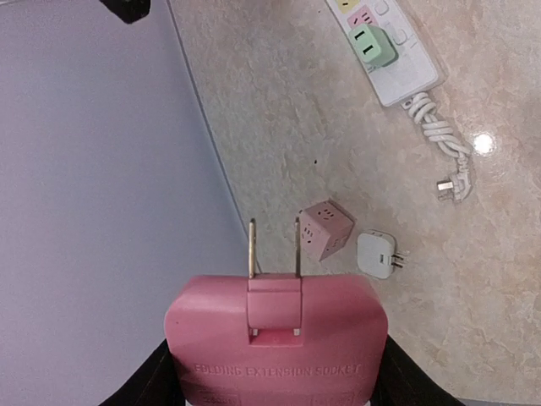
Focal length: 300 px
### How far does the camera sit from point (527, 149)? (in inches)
8.7 in

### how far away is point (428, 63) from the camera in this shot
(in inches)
10.0 in

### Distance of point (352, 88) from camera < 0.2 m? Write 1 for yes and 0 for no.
0

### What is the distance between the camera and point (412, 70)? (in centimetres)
26.9 cm

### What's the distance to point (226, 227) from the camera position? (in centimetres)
70.9 cm

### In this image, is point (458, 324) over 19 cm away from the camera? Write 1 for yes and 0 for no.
1

